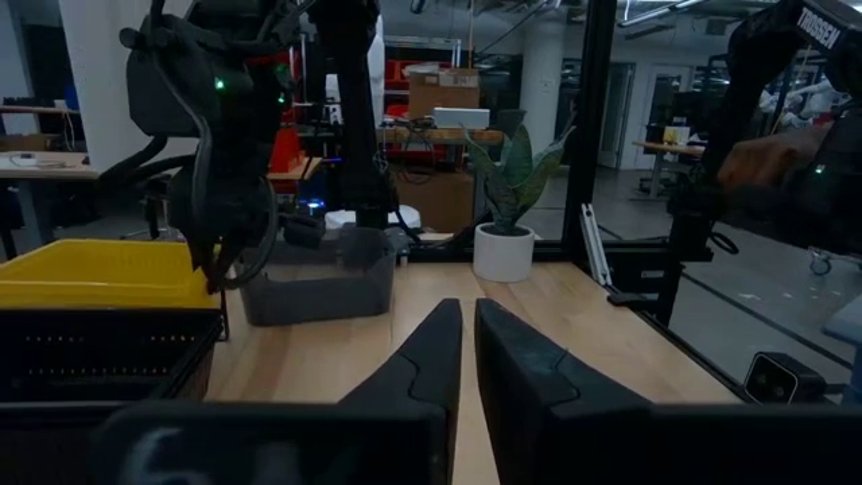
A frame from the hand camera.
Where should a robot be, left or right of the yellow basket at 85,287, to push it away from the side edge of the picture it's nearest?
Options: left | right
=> left
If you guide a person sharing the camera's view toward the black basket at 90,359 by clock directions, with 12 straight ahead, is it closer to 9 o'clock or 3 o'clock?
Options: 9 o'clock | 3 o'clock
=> 9 o'clock
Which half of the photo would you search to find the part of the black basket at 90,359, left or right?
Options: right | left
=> left
